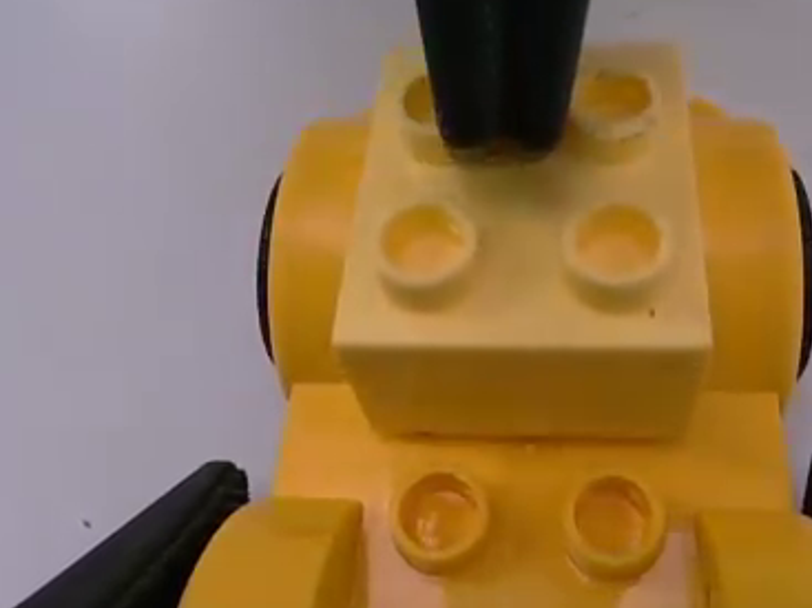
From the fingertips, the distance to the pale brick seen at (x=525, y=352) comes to 3.2 centimetres.
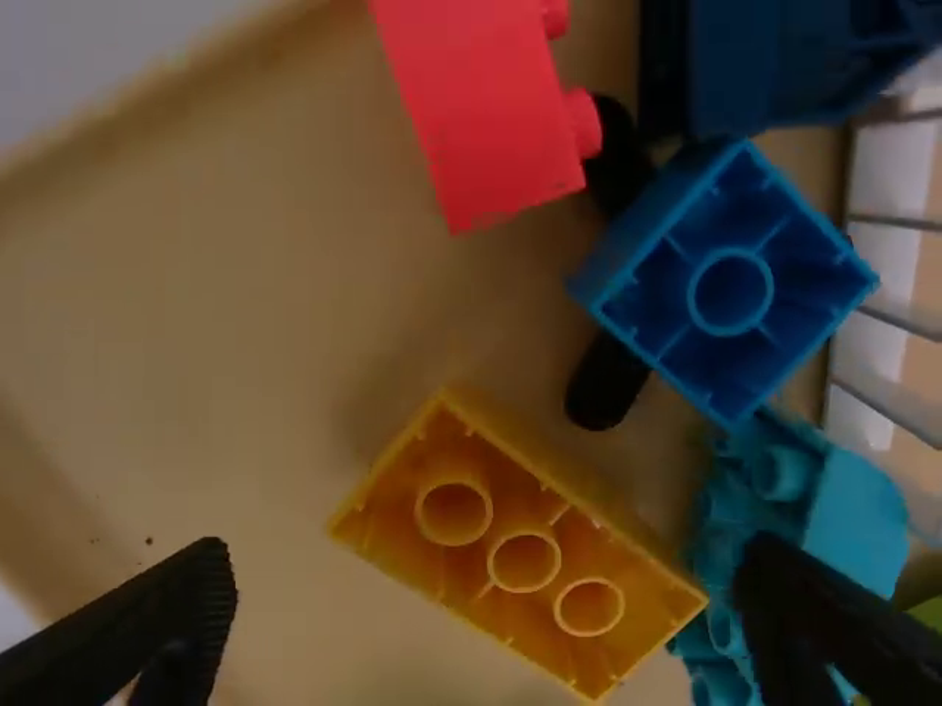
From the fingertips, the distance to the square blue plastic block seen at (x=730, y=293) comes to 6.1 centimetres.
